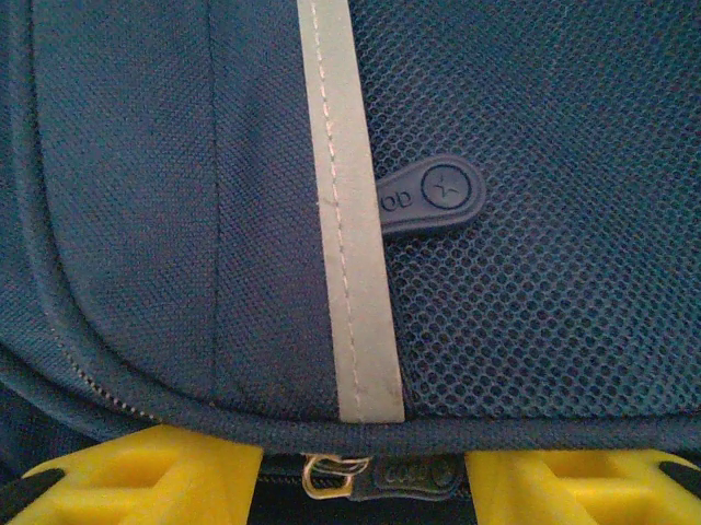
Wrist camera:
Input: From this vantage point, how far off is the spot at (x=458, y=90)? Report lengths in m. Answer in a sentence.
Output: The estimated depth of the spot at (x=458, y=90) from the camera is 0.095 m.
Input: Estimate depth: the spot at (x=3, y=171). Report lengths in m. Answer in a sentence.
Output: The camera sees the spot at (x=3, y=171) at a depth of 0.097 m.
Input: how far away is the spot at (x=539, y=194) from the spot at (x=572, y=80)
Report lengths in m. Answer in a sentence.
Output: The segment joining the spot at (x=572, y=80) and the spot at (x=539, y=194) has a length of 0.031 m.
